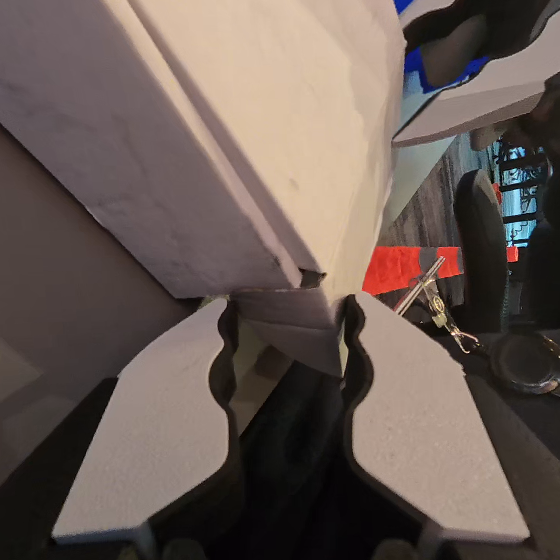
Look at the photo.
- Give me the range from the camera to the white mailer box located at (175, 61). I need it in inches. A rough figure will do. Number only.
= 3
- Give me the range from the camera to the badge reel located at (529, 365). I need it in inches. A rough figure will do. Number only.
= 8
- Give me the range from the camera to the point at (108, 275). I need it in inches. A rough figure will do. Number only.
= 5
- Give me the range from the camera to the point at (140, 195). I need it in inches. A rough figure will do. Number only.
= 4
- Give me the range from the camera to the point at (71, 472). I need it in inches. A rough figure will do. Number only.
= 3
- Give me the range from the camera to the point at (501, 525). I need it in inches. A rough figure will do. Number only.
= 2
